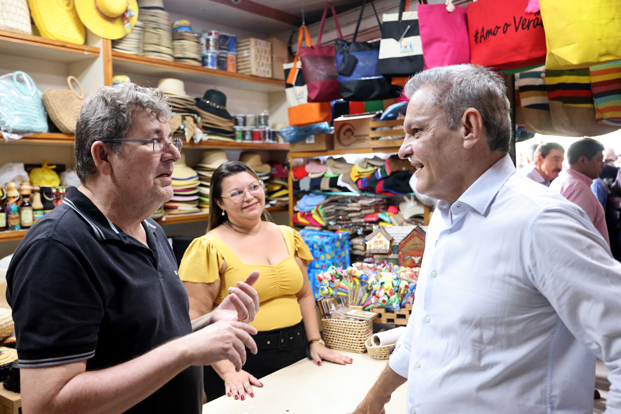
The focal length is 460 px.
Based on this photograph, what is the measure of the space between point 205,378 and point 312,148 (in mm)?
2296

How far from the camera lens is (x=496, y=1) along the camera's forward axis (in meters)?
2.26

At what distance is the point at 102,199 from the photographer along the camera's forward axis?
1182mm

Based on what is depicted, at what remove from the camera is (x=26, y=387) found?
0.93 meters

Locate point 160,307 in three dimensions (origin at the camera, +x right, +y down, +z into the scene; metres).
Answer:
(-0.39, 0.26, 1.20)

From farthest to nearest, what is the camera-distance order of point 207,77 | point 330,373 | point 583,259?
point 207,77, point 330,373, point 583,259

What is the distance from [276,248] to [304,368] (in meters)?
0.68

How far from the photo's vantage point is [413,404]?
1.19 meters

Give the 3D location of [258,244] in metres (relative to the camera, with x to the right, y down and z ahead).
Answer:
(-0.28, 0.20, 2.45)

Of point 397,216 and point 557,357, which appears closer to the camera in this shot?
point 557,357

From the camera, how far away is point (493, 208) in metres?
1.11

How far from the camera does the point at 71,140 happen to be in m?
3.02

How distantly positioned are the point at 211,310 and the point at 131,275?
3.97 feet

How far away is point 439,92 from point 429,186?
0.81 feet

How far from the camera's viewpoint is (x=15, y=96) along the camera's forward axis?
2.76 m

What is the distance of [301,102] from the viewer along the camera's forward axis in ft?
11.8

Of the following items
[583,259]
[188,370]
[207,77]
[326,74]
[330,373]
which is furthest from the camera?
[207,77]

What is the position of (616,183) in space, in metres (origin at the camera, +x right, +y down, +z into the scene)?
(1.89, -0.14, 2.82)

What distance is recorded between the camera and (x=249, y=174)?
258 cm

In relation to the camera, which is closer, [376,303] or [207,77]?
[376,303]

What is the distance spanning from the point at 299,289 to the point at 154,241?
123 cm

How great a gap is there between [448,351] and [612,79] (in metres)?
1.99

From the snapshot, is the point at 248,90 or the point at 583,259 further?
the point at 248,90
